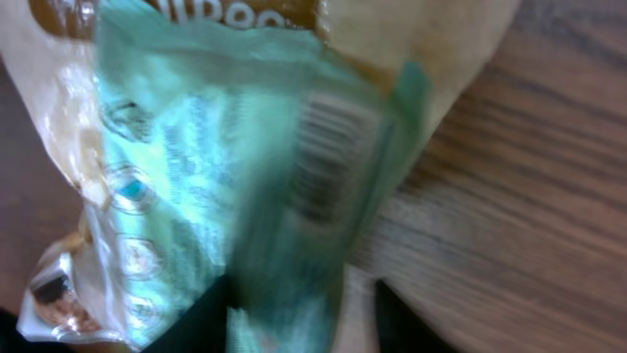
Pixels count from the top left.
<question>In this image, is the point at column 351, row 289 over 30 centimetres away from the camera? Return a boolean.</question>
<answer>false</answer>
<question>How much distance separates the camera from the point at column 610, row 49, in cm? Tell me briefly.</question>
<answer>The depth is 7.4 centimetres.</answer>
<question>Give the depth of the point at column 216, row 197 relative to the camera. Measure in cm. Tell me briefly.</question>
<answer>I'd estimate 7.3 centimetres.</answer>
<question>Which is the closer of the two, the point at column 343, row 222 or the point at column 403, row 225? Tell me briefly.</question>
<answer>The point at column 343, row 222 sits closer.</answer>
